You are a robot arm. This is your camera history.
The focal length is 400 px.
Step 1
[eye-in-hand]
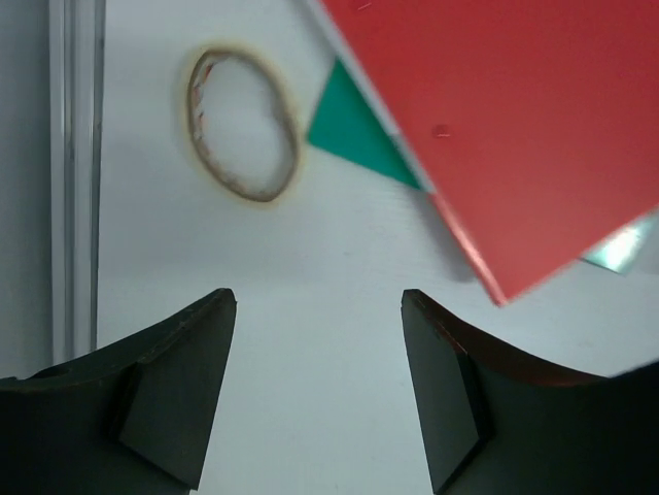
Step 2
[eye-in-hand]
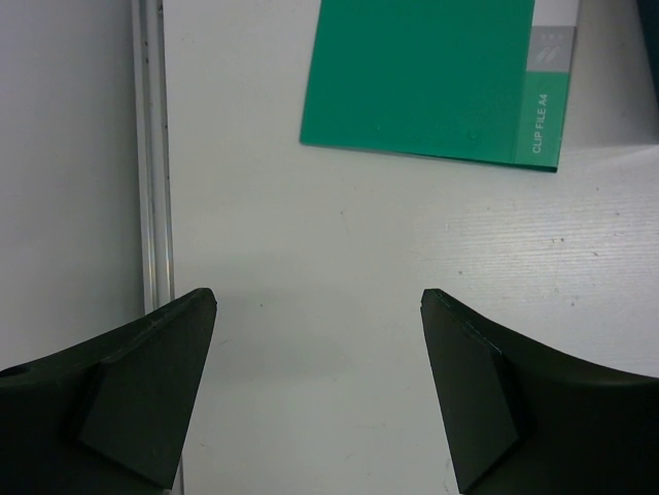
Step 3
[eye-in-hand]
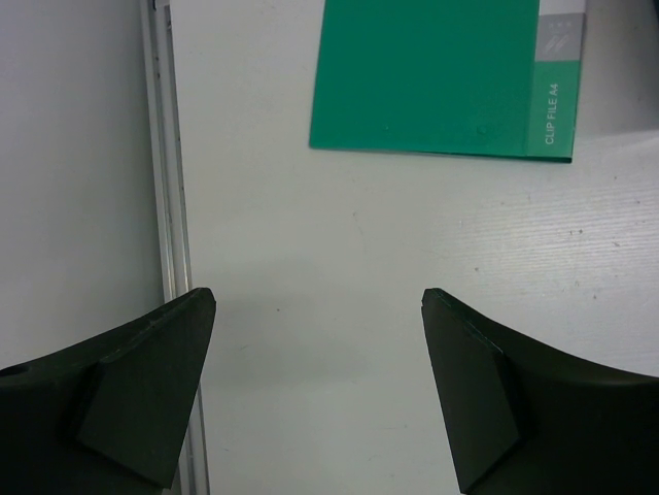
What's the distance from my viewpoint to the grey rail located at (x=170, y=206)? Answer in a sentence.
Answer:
The grey rail located at (x=170, y=206) appears at a camera distance of 444 mm.
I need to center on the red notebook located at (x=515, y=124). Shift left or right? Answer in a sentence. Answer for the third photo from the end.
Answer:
With the gripper as reference, the red notebook located at (x=515, y=124) sits to the right.
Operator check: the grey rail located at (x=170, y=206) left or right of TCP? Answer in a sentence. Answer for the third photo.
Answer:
The side of the gripper that the grey rail located at (x=170, y=206) is on is the left.
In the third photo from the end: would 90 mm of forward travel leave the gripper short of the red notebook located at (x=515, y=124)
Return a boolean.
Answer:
True
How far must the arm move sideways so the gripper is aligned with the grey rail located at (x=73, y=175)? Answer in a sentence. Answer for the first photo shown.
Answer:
The left-right offset of the grey rail located at (x=73, y=175) with respect to the end effector is 173 mm left.
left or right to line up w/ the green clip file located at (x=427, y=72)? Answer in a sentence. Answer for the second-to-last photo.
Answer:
For alignment with the green clip file located at (x=427, y=72), the direction of travel is right.
